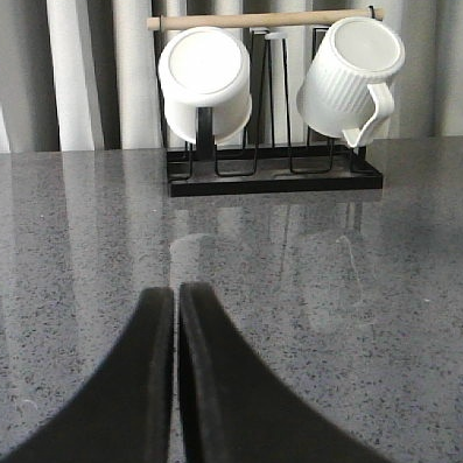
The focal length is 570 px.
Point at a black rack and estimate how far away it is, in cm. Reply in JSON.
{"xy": [335, 172], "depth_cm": 64.6}
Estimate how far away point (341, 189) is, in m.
0.60
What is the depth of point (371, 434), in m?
0.28
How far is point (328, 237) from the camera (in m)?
0.49
